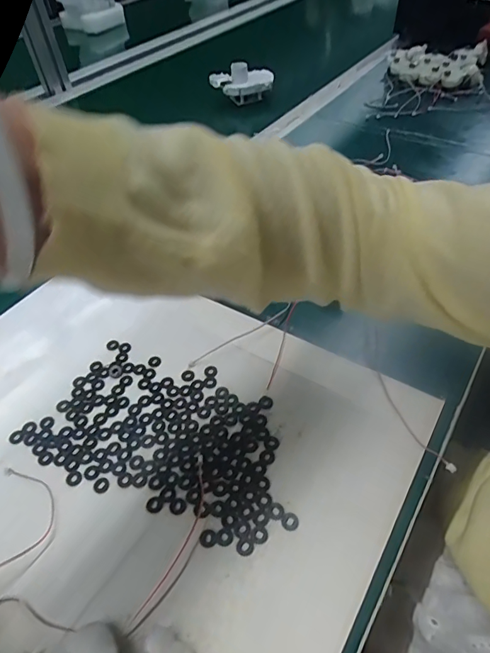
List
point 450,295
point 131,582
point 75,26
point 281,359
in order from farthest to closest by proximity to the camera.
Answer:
point 75,26, point 281,359, point 131,582, point 450,295

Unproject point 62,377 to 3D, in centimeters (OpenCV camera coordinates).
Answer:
(-15.1, 4.2, 35.5)

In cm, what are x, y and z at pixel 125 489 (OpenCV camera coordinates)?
(-8.1, 11.0, 29.0)

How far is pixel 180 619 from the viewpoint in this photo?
23.8 cm

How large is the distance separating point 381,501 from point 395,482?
1.7 cm

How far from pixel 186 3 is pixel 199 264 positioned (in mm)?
1523

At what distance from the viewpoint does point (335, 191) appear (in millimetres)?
214

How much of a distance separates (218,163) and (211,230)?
1.15 inches

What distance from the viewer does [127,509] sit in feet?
0.923

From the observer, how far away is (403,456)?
29.2cm

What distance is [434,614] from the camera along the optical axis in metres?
0.305

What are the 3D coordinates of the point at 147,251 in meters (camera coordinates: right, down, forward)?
(-0.036, -0.028, 0.159)

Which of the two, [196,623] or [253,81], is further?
[253,81]

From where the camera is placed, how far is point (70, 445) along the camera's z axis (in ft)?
1.031

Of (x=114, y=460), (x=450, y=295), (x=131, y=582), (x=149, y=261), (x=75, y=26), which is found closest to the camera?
(x=149, y=261)

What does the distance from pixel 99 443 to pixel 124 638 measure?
12.3cm

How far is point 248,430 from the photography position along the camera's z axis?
1.028ft

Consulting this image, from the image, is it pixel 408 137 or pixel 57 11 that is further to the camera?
pixel 57 11

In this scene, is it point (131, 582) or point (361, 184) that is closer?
point (361, 184)

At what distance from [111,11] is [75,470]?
1170 millimetres

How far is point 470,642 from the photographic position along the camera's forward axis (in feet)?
0.847

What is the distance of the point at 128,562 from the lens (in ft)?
0.857
